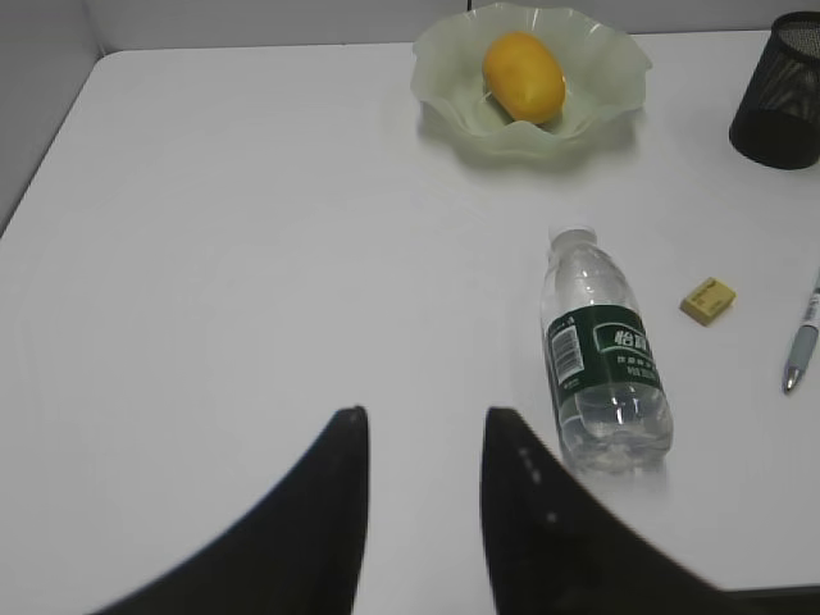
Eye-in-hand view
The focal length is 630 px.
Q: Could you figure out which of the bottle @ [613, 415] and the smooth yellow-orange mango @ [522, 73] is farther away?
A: the smooth yellow-orange mango
